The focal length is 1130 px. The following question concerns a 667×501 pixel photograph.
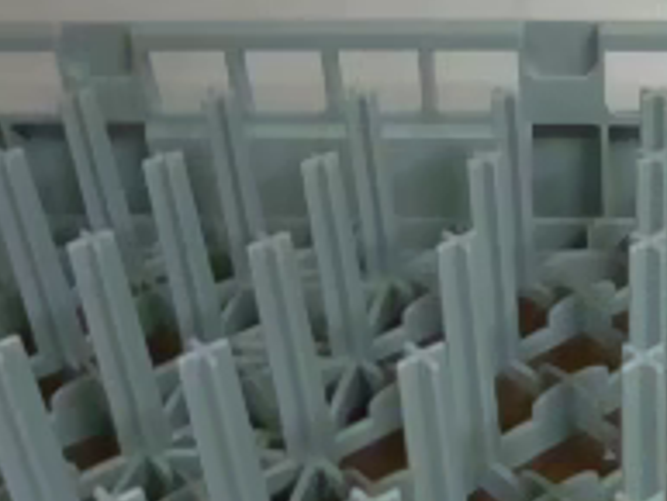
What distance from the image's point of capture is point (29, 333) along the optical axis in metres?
0.462

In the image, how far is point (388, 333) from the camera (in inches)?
16.76

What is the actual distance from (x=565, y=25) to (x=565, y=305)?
4.48 inches

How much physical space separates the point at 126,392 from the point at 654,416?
0.177m

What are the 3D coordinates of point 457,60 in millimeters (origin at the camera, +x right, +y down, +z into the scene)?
(54, -83, 494)

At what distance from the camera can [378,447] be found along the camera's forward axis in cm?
37.6

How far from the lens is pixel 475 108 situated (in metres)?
0.481

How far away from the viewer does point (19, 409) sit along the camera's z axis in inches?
12.27

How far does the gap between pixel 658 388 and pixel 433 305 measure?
182 mm

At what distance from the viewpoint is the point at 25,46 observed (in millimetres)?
510

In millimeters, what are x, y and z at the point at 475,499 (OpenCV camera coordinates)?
(43, 76, 346)

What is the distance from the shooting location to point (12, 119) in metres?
0.511

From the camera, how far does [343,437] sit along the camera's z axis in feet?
1.227

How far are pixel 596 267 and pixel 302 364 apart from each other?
0.471 ft

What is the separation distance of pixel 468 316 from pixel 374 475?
6.7cm

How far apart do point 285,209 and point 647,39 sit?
17.3cm

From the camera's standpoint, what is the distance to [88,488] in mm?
376

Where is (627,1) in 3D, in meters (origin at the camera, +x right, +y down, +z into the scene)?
(0.153, -0.133, 0.579)
